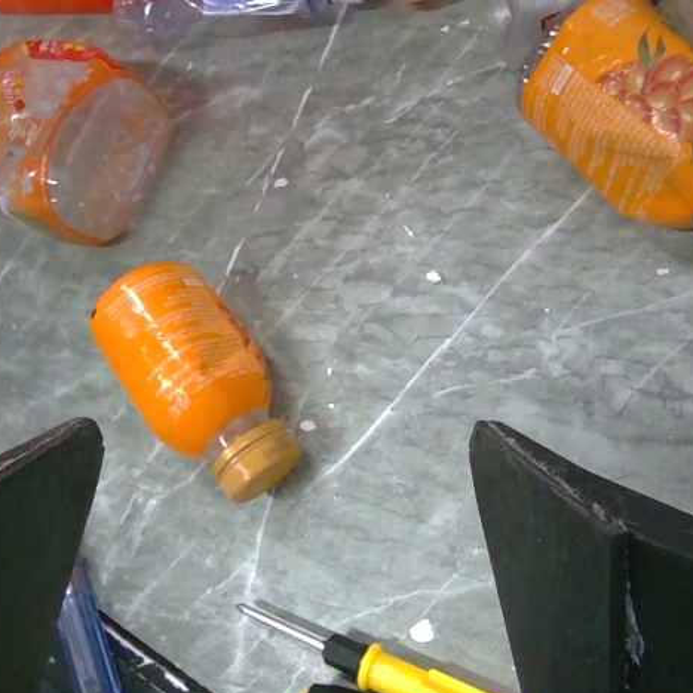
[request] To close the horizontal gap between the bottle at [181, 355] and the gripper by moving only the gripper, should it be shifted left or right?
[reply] left
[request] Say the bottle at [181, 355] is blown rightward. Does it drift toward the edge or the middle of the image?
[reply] the middle
